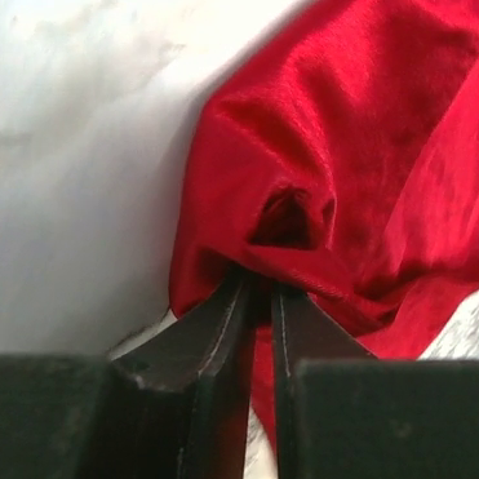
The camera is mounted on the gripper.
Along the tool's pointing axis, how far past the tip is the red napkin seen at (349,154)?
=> 1.7 inches
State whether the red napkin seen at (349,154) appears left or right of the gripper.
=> right
